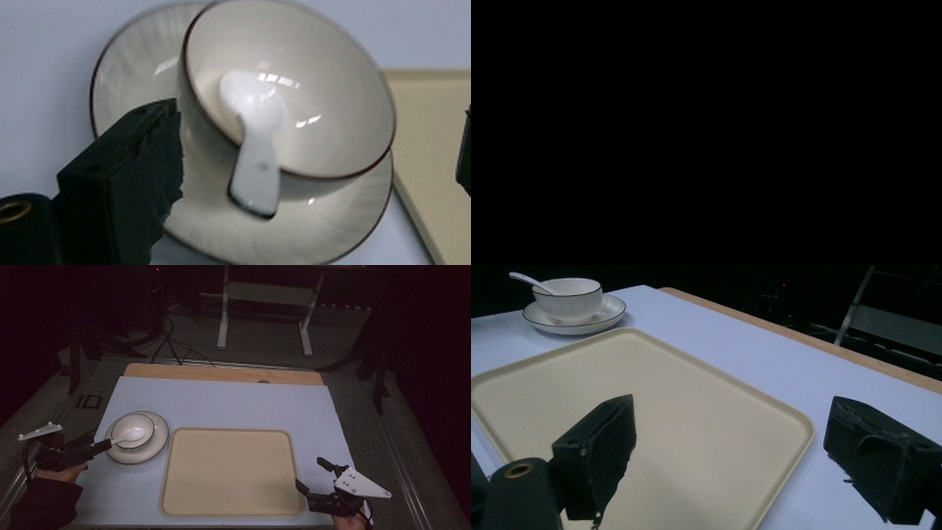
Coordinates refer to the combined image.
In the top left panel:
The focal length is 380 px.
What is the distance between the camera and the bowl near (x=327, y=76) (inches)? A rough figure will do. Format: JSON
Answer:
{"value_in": 9}
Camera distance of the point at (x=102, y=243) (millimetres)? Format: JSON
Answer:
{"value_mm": 71}
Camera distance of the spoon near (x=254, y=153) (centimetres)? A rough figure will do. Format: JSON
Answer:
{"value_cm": 14}
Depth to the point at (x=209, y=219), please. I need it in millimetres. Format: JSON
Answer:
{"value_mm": 190}
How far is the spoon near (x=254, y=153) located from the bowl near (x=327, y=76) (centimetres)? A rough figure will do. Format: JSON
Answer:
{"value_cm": 11}
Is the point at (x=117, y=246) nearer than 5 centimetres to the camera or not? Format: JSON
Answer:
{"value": false}
